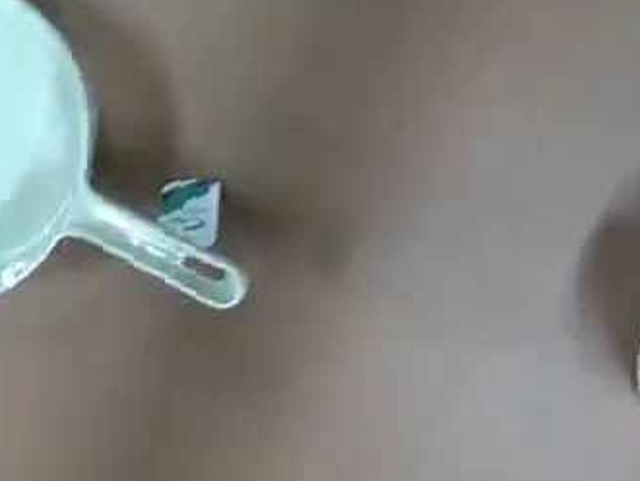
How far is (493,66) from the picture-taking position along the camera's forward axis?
536 mm

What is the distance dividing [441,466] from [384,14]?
1.175 feet

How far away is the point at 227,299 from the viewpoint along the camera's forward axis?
49.2 centimetres

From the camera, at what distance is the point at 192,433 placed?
603 mm

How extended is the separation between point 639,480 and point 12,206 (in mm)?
543

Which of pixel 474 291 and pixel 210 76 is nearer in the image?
pixel 210 76

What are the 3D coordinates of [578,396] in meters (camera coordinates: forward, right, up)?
(0.604, 0.205, -0.124)

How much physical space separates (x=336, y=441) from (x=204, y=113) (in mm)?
280

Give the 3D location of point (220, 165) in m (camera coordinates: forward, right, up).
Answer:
(0.548, -0.073, 0.055)

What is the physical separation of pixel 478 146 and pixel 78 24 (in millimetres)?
298

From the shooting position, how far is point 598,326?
0.590 metres

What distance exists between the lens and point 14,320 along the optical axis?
1.880 ft

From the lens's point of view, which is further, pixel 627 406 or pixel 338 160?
pixel 627 406

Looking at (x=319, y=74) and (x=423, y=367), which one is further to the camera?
(x=423, y=367)

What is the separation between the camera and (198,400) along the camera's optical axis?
0.596 m

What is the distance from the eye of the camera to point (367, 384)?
597 millimetres

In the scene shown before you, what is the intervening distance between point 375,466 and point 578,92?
331 millimetres

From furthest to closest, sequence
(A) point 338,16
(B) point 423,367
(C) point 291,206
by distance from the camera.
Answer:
(B) point 423,367, (C) point 291,206, (A) point 338,16

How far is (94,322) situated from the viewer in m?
0.576

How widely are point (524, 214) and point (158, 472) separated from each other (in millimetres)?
356

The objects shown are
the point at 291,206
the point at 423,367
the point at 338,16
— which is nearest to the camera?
the point at 338,16

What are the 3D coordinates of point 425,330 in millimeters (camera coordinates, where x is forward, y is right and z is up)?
(586, 81, -70)

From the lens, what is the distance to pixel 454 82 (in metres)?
0.538
